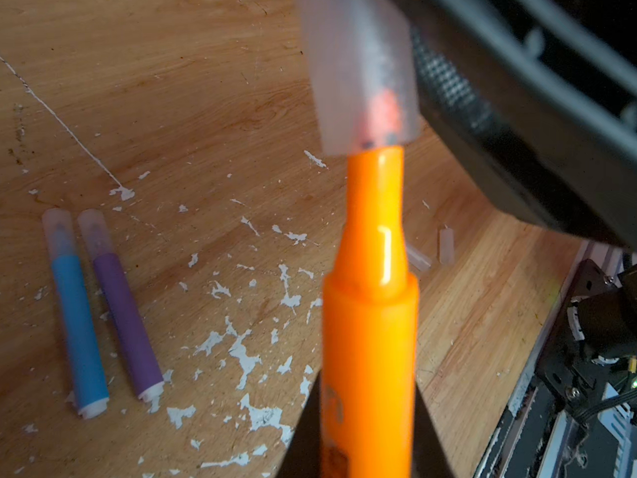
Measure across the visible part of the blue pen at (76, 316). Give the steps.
True span ≈ 13.3 cm
Edge pixels: (57, 208), (95, 415)
Apparent span = √((95 − 57)² + (415 − 208)²) = 210 px
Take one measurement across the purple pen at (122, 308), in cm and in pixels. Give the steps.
True span ≈ 13.4 cm
Edge pixels: (89, 209), (153, 398)
Apparent span = √((153 − 89)² + (398 − 209)²) = 200 px
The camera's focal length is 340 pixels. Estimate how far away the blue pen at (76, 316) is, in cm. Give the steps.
Distance from the camera = focal length × true span / apparent span = 340 × 13.3 / 210 = 21.5 cm
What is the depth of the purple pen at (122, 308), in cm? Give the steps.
Distance from the camera = focal length × true span / apparent span = 340 × 13.4 / 200 = 22.8 cm
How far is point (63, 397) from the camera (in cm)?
20.3
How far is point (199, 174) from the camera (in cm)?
30.7
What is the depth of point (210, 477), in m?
0.212
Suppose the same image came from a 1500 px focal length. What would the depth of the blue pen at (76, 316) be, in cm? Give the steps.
Distance from the camera = focal length × true span / apparent span = 1500 × 13.3 / 210 = 95.0 cm
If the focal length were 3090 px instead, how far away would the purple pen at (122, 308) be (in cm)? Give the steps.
Distance from the camera = focal length × true span / apparent span = 3090 × 13.4 / 200 = 207.0 cm
